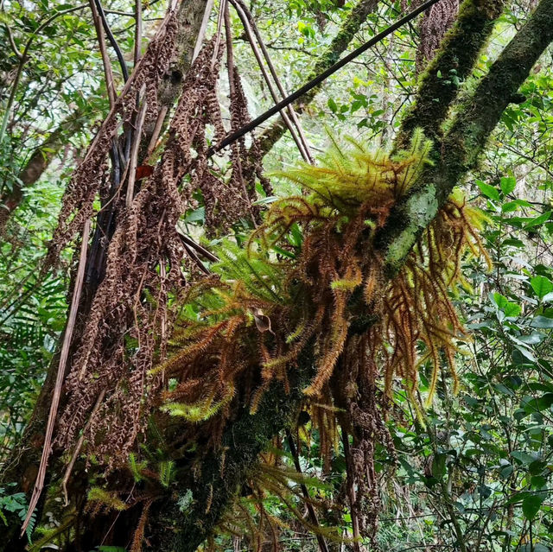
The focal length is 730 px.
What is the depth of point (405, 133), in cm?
163.9
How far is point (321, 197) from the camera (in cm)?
155.7
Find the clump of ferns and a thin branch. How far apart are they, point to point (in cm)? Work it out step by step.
Clump of ferns: at (326, 287), depth: about 148.2 cm
Thin branch: at (60, 377), depth: about 136.7 cm
Gap in the image plane: about 53.1 cm
Depth gap = 148.2 - 136.7 = 11.5 cm
Straight-line distance = sqrt(gap in the image plane^2 + depth gap^2) = sqrt(53.1^2 + 11.5^2) = 54.3 cm
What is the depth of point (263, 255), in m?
1.601
